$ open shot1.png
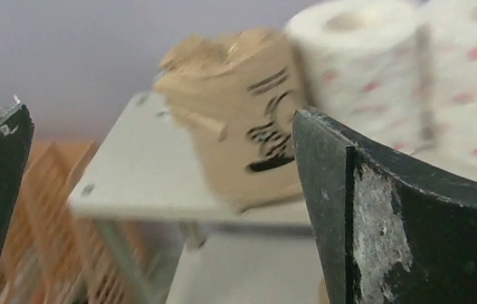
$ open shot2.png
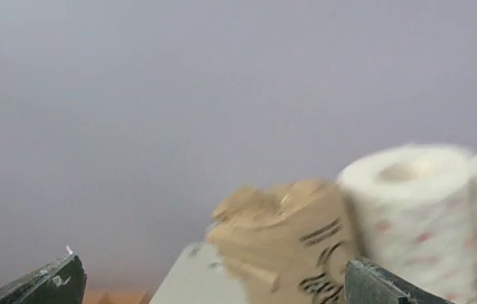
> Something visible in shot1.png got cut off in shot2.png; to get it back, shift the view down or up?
down
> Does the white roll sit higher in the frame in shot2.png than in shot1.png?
no
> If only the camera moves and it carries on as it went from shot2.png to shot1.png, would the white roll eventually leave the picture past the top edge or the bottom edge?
the top edge
